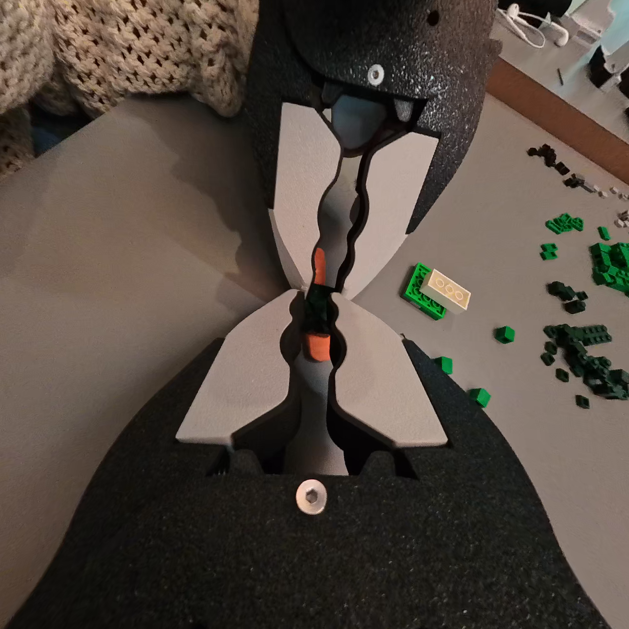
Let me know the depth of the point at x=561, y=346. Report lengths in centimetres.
21.2 centimetres.
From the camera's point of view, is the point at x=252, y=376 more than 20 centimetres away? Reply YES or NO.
NO.
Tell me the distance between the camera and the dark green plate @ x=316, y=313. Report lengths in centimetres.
15.4 centimetres.
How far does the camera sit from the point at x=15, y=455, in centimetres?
10.8 centimetres.
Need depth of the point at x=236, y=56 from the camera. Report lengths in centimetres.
15.7 centimetres.
